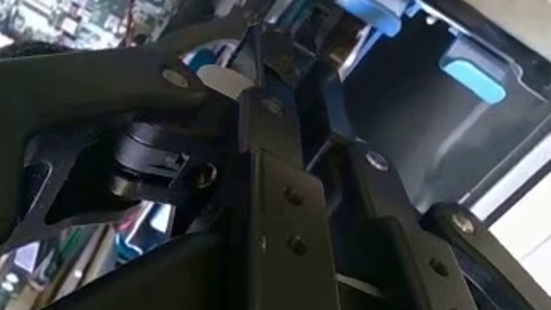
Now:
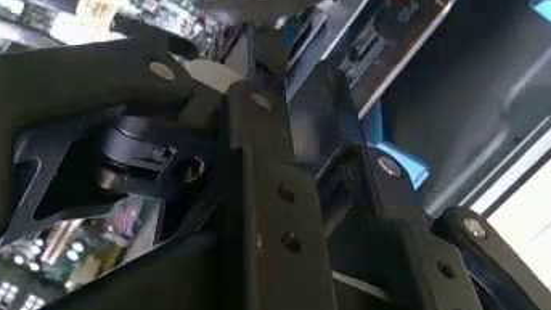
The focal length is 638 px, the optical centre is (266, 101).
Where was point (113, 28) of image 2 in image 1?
out of view
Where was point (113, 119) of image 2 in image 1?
on the gripper
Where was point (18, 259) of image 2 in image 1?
out of view
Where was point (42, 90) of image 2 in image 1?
on the gripper
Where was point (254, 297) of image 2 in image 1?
on the gripper
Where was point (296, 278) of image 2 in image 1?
on the gripper
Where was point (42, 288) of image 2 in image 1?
out of view
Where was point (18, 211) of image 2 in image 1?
on the gripper
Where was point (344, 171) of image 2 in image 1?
on the gripper
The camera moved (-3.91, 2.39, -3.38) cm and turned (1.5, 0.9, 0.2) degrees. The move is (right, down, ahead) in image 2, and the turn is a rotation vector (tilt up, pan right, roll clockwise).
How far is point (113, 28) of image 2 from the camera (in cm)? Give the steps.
In image 1: out of view, so can't triangulate
Estimated depth: about 22.1 cm
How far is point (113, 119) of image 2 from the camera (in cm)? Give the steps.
In image 1: it moves with the camera, so can't triangulate
Estimated depth: about 10.0 cm
